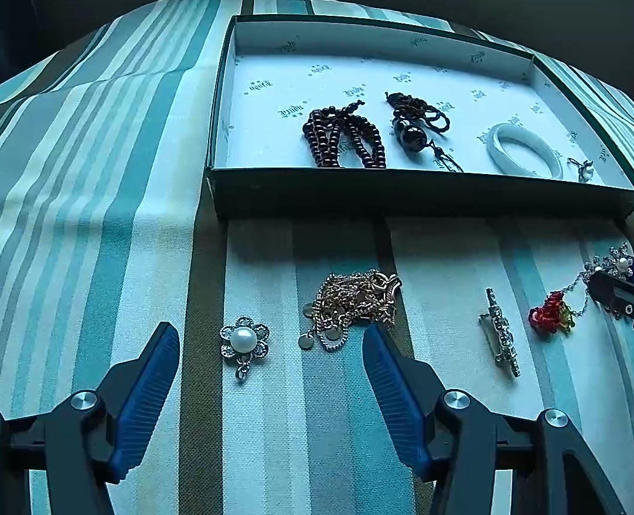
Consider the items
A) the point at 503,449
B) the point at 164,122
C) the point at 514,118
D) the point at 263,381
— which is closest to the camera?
the point at 503,449

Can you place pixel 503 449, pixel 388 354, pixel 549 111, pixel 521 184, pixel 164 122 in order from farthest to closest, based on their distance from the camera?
pixel 549 111, pixel 164 122, pixel 521 184, pixel 388 354, pixel 503 449

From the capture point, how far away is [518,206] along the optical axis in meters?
0.196

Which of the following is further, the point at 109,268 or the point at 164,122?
the point at 164,122

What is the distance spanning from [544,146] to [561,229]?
81 mm

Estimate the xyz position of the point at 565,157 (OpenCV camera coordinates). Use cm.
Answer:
(22.6, -8.4, 25.8)

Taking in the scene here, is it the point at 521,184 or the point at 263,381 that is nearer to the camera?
the point at 263,381

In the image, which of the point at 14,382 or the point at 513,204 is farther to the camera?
the point at 513,204

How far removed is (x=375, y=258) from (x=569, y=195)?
142 mm

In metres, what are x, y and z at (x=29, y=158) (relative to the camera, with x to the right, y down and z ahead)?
(-0.207, -0.071, 0.193)

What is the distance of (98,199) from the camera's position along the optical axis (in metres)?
0.179

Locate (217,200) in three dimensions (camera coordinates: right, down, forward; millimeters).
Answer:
(-48, -28, 167)

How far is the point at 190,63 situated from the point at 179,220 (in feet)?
0.689

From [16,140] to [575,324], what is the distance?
41.6cm

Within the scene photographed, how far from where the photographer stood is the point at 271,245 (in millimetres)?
176

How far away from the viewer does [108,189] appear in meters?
0.184

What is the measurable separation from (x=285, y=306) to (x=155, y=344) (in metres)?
0.070

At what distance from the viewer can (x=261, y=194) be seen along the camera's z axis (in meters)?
0.167

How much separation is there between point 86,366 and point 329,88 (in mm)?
250

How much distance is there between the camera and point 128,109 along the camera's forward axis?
0.230m

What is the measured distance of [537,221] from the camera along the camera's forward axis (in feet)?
0.684

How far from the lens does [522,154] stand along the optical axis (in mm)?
247

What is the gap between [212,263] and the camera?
167 mm
